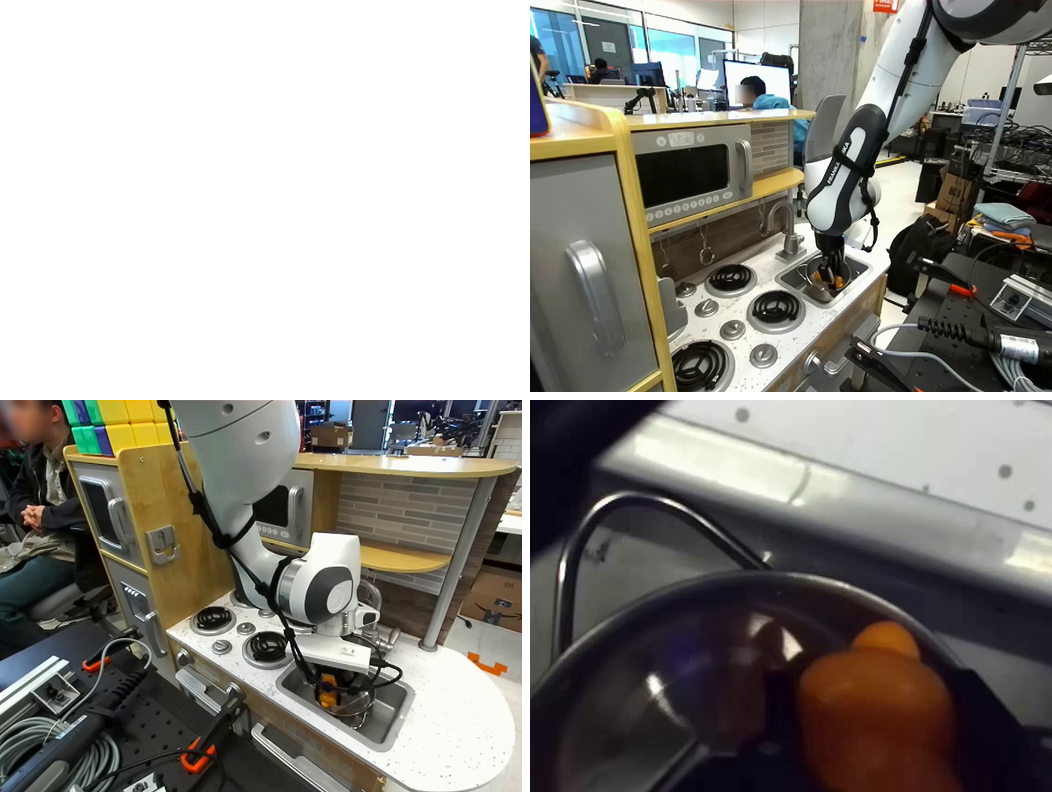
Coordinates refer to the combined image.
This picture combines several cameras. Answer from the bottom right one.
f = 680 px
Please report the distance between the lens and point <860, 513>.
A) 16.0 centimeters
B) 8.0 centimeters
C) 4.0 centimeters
A
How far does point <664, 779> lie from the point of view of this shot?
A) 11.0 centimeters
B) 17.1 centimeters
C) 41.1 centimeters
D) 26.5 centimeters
A
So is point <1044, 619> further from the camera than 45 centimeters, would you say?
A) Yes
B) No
B
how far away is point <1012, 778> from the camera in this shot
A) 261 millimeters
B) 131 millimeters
B
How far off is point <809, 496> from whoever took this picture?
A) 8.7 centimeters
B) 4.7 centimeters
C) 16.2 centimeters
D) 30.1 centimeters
C
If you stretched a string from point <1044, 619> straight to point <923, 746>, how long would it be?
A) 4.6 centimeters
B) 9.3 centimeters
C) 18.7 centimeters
B
